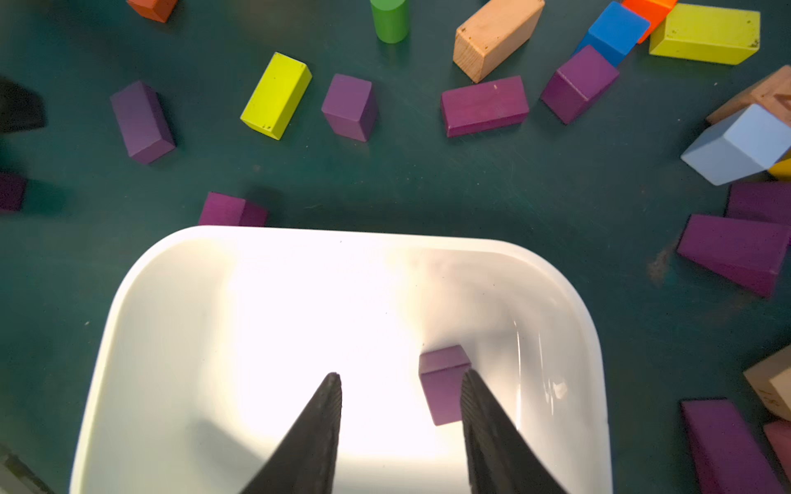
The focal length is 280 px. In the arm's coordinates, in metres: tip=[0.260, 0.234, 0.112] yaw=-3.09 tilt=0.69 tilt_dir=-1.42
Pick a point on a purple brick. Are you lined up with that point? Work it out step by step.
Purple brick: at (443, 385)
Spot straight below the gripper: (408, 348)
Offset right in the picture ≈ 0.021 m
Offset up in the picture ≈ -0.015 m
Picture right, in the arm's axes = (cos(yaw), sin(yaw)) = (cos(-3.09), sin(-3.09)) = (-0.999, -0.052)
Picture up, in the arm's axes = (-sin(yaw), cos(yaw)) = (0.052, -0.999)
Move = offset right * picture right + offset up * picture up = 0.021 * (-0.999, -0.052) + (-0.015) * (0.052, -0.999) = (-0.022, 0.014) m
Goal = tip + move = (0.260, 0.234) + (-0.022, 0.014) = (0.238, 0.248) m
Distance to move = sqrt((-0.022)^2 + 0.014^2) = 0.026 m
Lined up (within 0.02 m)? 0.026 >= 0.02, so no
